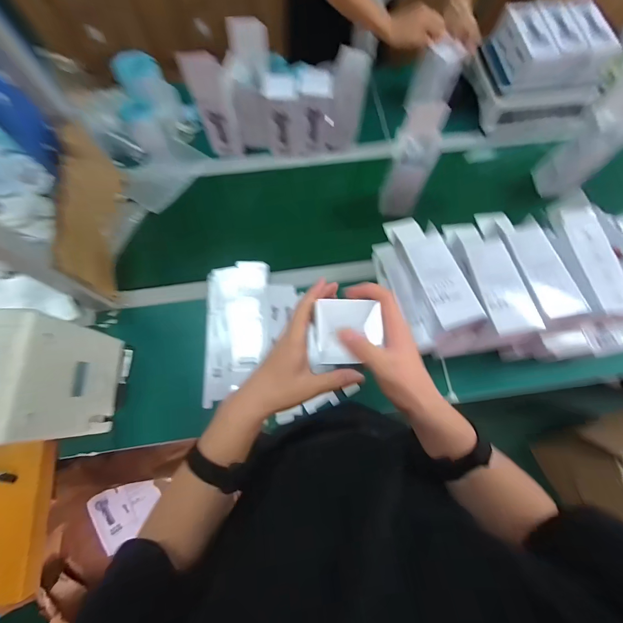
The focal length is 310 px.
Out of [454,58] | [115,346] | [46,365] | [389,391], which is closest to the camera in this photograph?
[389,391]

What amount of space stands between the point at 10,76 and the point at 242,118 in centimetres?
41.7

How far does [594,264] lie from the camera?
1.662 ft

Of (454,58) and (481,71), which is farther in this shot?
(481,71)

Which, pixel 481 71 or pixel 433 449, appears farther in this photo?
pixel 481 71

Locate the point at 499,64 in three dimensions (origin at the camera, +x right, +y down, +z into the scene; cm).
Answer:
(47.9, -63.1, 78.9)

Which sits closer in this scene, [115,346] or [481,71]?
[115,346]

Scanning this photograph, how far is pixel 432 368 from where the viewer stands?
672 millimetres

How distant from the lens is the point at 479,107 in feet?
2.780

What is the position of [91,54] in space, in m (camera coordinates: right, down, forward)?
(-0.809, -0.947, 1.139)

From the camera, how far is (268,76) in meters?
0.694

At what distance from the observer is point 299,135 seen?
2.517ft

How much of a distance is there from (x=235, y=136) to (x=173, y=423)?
0.700 metres

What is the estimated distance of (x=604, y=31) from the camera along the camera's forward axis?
2.412 ft

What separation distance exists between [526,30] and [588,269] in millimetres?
642

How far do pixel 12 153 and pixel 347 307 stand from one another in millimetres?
1005

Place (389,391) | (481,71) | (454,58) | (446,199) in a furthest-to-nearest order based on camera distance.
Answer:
(446,199), (481,71), (454,58), (389,391)

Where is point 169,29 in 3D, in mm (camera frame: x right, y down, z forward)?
(-518, -1030, 1131)

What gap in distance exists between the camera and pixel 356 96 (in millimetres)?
721

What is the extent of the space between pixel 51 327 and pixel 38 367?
0.206 feet

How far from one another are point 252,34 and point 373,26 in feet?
0.948

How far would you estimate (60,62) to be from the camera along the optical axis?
2.374 ft

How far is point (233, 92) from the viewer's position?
70.4 centimetres
